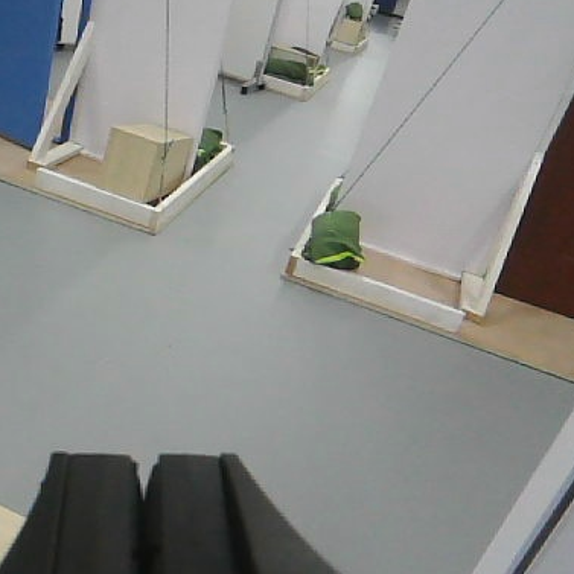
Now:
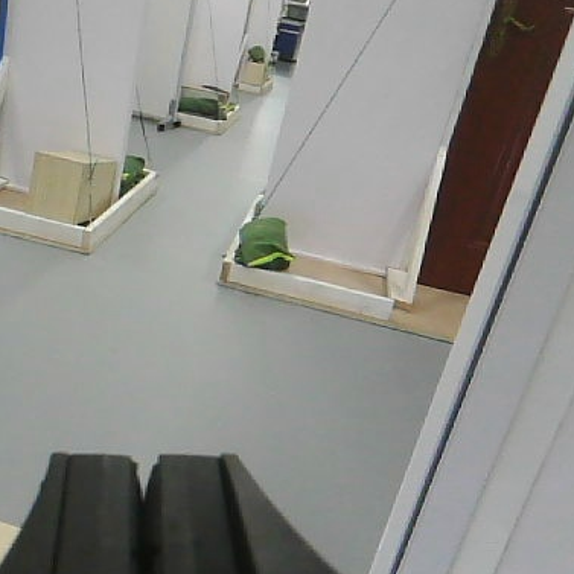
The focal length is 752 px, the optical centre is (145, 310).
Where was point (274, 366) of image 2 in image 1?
[330, 376]
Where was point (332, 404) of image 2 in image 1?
[385, 424]
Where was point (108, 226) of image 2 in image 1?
[179, 204]
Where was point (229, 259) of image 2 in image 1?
[296, 253]
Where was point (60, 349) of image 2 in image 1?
[116, 340]
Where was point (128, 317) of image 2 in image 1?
[188, 309]
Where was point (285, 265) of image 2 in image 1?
[354, 266]
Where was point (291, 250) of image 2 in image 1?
[363, 247]
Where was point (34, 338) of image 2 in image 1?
[92, 326]
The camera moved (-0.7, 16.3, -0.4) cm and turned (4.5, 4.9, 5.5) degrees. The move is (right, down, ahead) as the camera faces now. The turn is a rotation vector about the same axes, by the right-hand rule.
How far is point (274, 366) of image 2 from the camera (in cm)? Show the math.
In image 1: (330, 376)
Lens distortion: small
Corrected for the turn = (330, 376) rotated by (-4.5, -4.9, -5.5) degrees = (273, 419)
Parallax in y = 419 − 366 = 53 px
Pixels from centre = 419 − 310 = 109 px
Depth = (focal length × move down − pixels from centre × move ahead) ÷ parallax = (752 × 16.3 − 109 × (-0.4)) ÷ 53 = (12257.6 − (-43.6)) ÷ 53 = 12301.2 ÷ 53 = 232.1 cm
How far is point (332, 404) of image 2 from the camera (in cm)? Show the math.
In image 1: (385, 424)
Lens distortion: small
Corrected for the turn = (385, 424) rotated by (-4.5, -4.9, -5.5) degrees = (331, 461)
Parallax in y = 461 − 404 = 57 px
Pixels from centre = 461 − 310 = 151 px
Depth = (focal length × move down − pixels from centre × move ahead) ÷ parallax = (752 × 16.3 − 151 × (-0.4)) ÷ 57 = (12257.6 − (-60.4)) ÷ 57 = 12318 ÷ 57 = 216.1 cm
